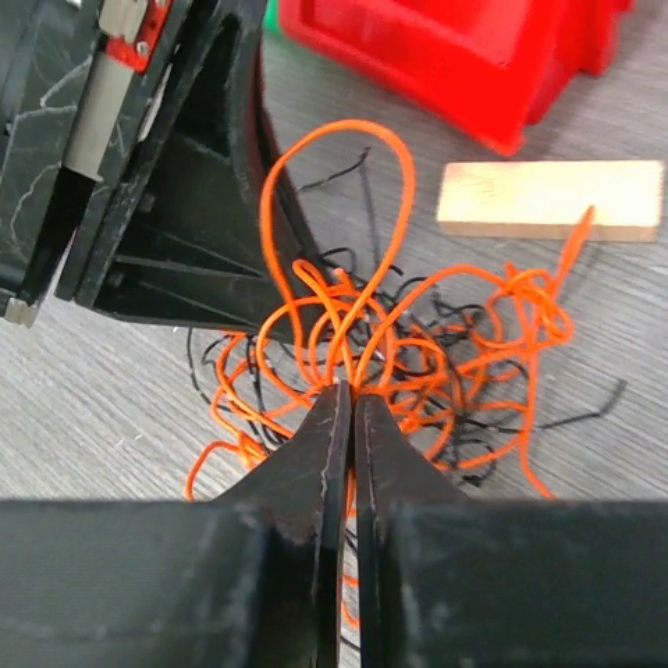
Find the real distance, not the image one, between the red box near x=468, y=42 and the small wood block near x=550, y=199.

roughly 2.3 inches

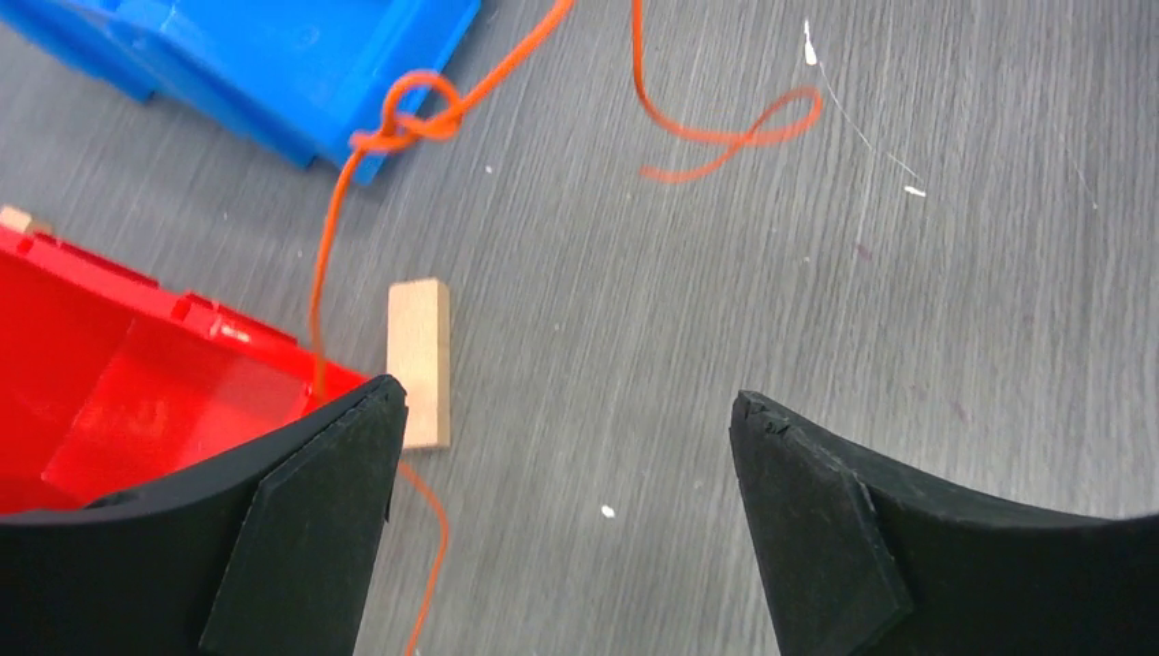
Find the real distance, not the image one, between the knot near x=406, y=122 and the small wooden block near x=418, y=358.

roughly 4.6 inches

